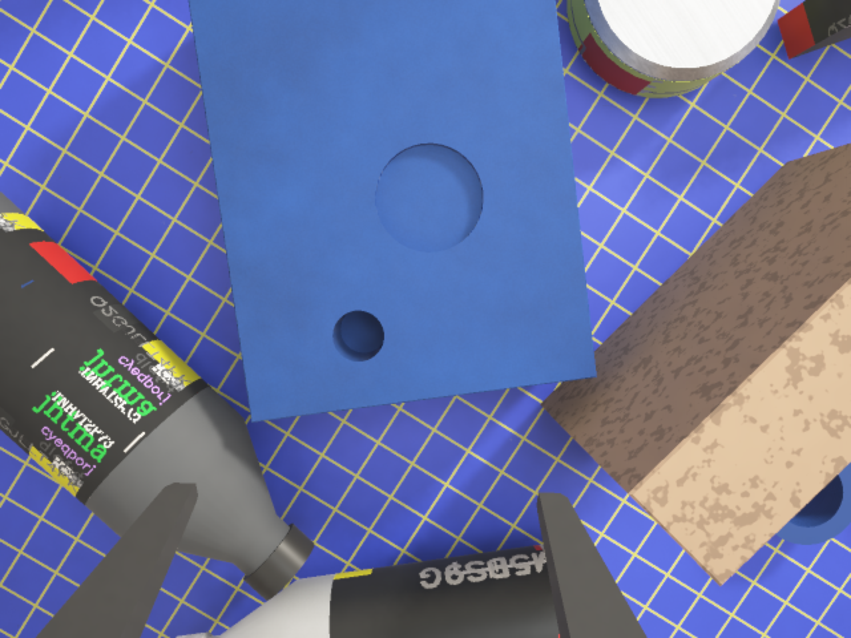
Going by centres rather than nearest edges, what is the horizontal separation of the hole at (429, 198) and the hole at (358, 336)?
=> 0.06m
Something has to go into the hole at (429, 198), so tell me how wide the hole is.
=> 0.04m
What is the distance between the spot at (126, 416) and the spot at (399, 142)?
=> 0.15m
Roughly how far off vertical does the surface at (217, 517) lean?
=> 59°
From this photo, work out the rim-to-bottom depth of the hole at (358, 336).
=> 0.03m
